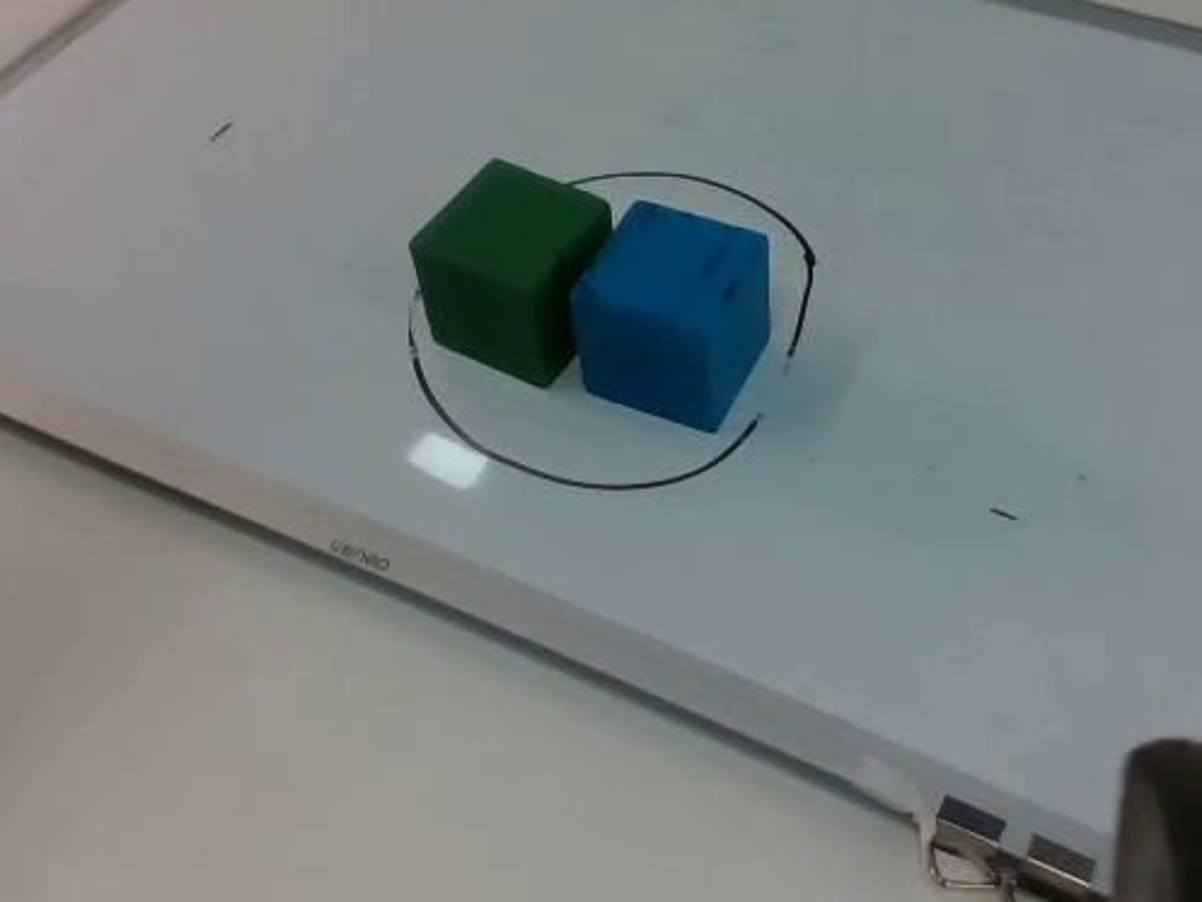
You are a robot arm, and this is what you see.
the green cube located at (501, 257) breadth: 2.2 in
direct distance the green cube located at (501, 257)–the blue cube located at (673, 301): 2.4 in
distance from camera to the green cube located at (501, 257): 18.8 in
